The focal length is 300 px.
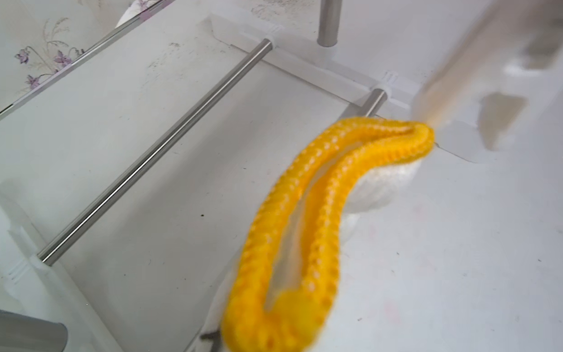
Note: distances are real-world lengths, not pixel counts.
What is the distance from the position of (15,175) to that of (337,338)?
399 mm

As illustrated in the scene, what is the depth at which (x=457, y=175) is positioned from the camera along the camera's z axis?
33.4cm

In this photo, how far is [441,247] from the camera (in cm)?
30.0

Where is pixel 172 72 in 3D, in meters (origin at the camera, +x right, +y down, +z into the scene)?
(-0.161, -0.143, 0.424)

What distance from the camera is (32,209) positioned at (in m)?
0.33

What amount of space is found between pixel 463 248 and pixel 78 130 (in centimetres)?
45.3

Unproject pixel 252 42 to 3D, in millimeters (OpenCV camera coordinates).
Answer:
(-42, -177, 415)

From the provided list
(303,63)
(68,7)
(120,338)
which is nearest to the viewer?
(120,338)

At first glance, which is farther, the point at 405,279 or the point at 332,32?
the point at 332,32

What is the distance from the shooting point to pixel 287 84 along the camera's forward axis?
1.324ft

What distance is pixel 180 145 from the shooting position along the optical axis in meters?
0.36

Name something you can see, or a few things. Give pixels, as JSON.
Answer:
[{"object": "white knitted glove", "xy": [383, 180]}]

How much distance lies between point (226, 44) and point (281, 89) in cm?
12.8

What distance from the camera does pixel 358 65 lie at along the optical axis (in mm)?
357

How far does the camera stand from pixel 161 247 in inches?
11.90

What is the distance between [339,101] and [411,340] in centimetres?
24.0

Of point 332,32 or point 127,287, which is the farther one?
point 332,32

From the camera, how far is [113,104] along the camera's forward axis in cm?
39.9
